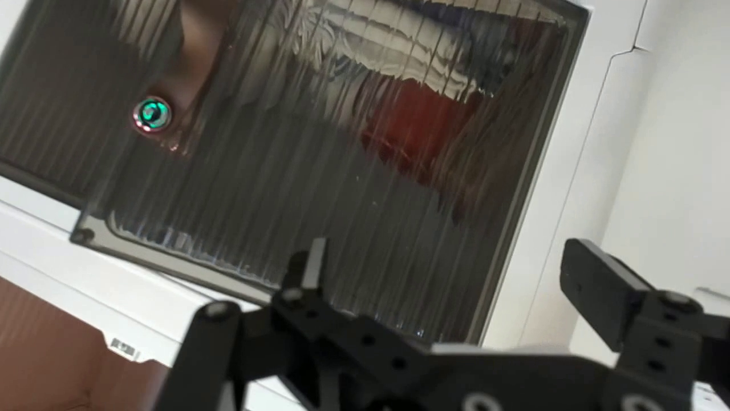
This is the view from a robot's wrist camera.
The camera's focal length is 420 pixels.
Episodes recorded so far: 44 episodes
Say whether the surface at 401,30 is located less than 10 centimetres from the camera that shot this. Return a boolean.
false

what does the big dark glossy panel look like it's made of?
clear plastic or glass

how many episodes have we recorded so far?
44 episodes

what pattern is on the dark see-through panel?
parallel ridges or lines

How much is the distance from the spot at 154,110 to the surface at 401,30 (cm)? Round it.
17 centimetres

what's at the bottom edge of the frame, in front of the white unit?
black gripper parts

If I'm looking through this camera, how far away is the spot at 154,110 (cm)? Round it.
28 centimetres

